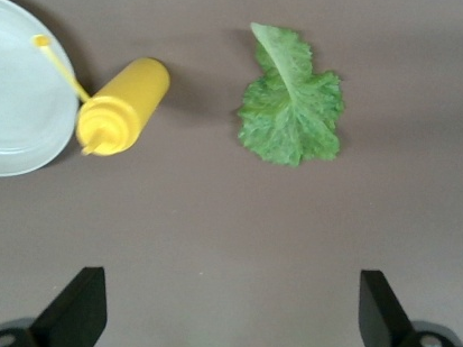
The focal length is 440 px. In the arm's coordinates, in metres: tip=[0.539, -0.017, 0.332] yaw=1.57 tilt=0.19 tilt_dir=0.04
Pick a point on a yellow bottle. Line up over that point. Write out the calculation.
Yellow bottle: pixel (113, 117)
Where the gripper would land: (249, 87)
Gap right in the image ≈ -0.098 m
Gap up in the image ≈ 0.013 m, after correcting for the viewing angle (in raw pixels, the point is below the landing spot)
Image right, in the arm's axes = (cos(yaw), sin(yaw)) = (cos(1.57), sin(1.57)) = (0.001, 1.000)
Image up, in the arm's axes = (-sin(yaw), cos(yaw)) = (-1.000, 0.001)
Move = gap right * image right + gap up * image up = -0.098 * (0.001, 1.000) + 0.013 * (-1.000, 0.001) = (-0.013, -0.098) m
Target = tip + move = (0.539, -0.017) + (-0.013, -0.098) = (0.526, -0.115) m
Length of the move = sqrt((-0.013)^2 + (-0.098)^2) = 0.099 m
Lined up before the move (within 0.02 m)? 0.099 >= 0.02, so no
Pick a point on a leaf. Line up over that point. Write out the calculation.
Leaf: pixel (293, 106)
Where the gripper would land: (249, 87)
Gap right in the image ≈ 0.045 m
Gap up in the image ≈ -0.015 m
Image right, in the arm's axes = (cos(yaw), sin(yaw)) = (cos(1.57), sin(1.57)) = (0.001, 1.000)
Image up, in the arm's axes = (-sin(yaw), cos(yaw)) = (-1.000, 0.001)
Move = gap right * image right + gap up * image up = 0.045 * (0.001, 1.000) + (-0.015) * (-1.000, 0.001) = (0.015, 0.045) m
Target = tip + move = (0.539, -0.017) + (0.015, 0.045) = (0.554, 0.028) m
Length of the move = sqrt(0.015^2 + 0.045^2) = 0.047 m
Lined up before the move (within 0.02 m)? 0.047 >= 0.02, so no
